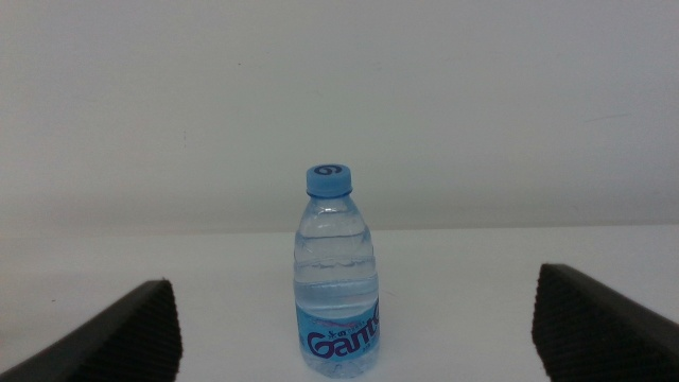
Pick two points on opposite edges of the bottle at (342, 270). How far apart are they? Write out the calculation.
True span ≈ 5.8 cm
Edge pixels: (294, 272), (376, 269)
Span in the image = √((376 - 294)² + (272 - 269)²) = 82 px
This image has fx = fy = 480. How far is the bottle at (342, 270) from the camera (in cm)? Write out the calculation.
Depth = focal length × true span / span in the image = 480 × 5.8 / 82 = 34.0 cm
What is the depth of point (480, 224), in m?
0.666
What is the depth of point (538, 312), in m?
0.115
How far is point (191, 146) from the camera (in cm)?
63.1
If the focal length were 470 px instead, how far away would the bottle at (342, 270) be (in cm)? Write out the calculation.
Depth = focal length × true span / span in the image = 470 × 5.8 / 82 = 33.2 cm
